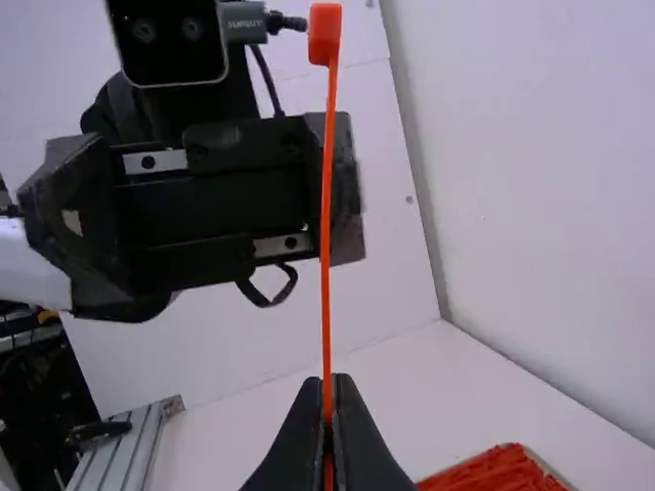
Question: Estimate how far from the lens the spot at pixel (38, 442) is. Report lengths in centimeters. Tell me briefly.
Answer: The depth is 158.5 cm.

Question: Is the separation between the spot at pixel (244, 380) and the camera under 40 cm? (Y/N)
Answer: N

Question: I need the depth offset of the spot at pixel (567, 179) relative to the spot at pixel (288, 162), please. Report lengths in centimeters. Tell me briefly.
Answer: Roughly 36.3 cm farther from the camera.

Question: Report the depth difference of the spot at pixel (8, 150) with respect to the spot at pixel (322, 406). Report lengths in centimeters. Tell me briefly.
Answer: 62.4 cm.

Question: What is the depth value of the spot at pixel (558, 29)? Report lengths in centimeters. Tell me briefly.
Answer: Estimated at 49.3 cm.

